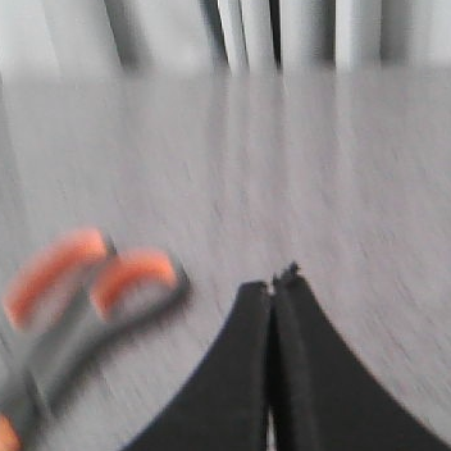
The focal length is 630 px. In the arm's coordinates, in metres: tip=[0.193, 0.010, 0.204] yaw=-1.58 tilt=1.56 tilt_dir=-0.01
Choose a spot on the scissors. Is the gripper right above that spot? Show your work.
Scissors: at (44, 370)
Where the gripper would land: below the picture
Offset right in the picture ~ -0.094 m
Offset up in the picture ~ 0.098 m
Picture right, in the arm's axes = (cos(yaw), sin(yaw)) = (cos(-1.58), sin(-1.58)) = (-0.009, -1.000)
Picture up, in the arm's axes = (-sin(yaw), cos(yaw)) = (1.000, -0.009)
Move = offset right * picture right + offset up * picture up = -0.094 * (-0.009, -1.000) + 0.098 * (1.000, -0.009) = (0.099, 0.093) m
New position = tip + move = (0.193, 0.010) + (0.099, 0.093) = (0.292, 0.103) m
Length of the move = sqrt(0.099**2 + 0.093**2) = 0.136 m
Lined up (within 0.02 m)? 0.136 >= 0.02, so no
